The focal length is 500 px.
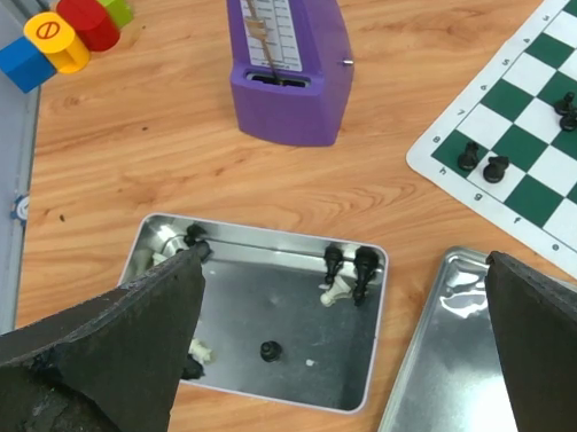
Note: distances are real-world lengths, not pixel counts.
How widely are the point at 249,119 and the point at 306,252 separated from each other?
0.433 feet

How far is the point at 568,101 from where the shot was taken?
0.410 meters

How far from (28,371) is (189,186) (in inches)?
15.39

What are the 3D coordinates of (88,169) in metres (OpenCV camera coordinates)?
(-0.183, -0.044, 0.483)

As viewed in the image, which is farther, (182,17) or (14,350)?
(182,17)

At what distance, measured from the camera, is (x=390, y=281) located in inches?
15.21

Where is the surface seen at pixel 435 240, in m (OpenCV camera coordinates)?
(0.120, 0.020, 0.394)

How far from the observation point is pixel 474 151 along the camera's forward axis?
15.99 inches

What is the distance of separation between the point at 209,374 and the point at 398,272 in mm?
164

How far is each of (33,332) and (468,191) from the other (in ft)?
1.217

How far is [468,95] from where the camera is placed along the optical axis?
0.444 meters

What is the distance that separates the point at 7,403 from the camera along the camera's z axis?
0.224ft

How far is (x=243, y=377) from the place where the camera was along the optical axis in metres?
0.378

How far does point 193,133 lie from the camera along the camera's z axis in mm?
481

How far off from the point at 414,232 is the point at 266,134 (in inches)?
6.30

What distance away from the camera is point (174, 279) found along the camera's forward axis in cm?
12.9

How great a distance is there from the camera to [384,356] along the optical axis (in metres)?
0.365

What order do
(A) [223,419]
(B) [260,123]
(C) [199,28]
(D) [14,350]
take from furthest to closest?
1. (C) [199,28]
2. (B) [260,123]
3. (A) [223,419]
4. (D) [14,350]

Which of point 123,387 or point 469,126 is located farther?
point 469,126

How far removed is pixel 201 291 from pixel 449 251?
277 millimetres

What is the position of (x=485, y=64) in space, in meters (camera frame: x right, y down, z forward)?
(0.190, -0.147, 0.456)

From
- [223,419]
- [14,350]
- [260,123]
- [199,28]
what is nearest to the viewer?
[14,350]
